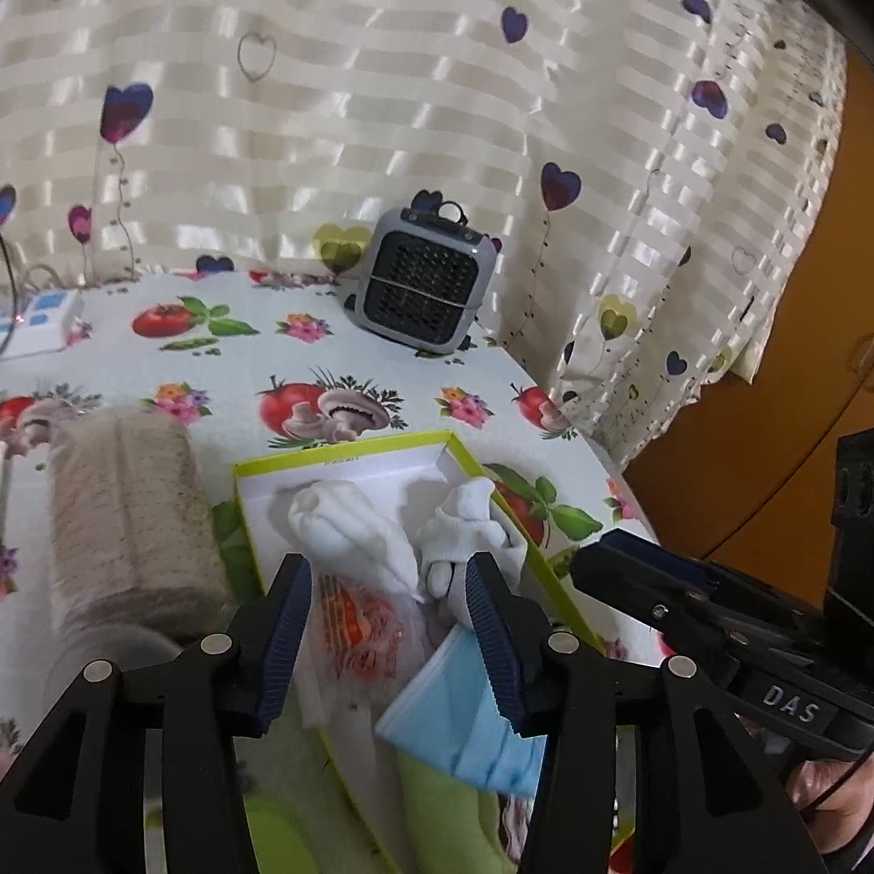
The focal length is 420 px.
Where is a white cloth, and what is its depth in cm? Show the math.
Pixel: (336, 523)
Edges: (298, 492), (411, 596)
Span in pixels = √((411 − 298)² + (596 − 492)²) = 154 px
Physical span ≈ 7.3 cm
Distance = focal length × physical span ÷ span in pixels = 420 × 7.3 ÷ 154 = 19.9 cm
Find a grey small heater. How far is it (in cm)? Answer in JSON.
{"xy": [429, 268], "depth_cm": 35.4}
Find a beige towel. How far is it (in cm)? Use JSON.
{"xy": [134, 547], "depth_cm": 13.8}
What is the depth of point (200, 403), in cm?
28.8
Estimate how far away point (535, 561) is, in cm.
23.2
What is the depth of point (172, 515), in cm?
16.0
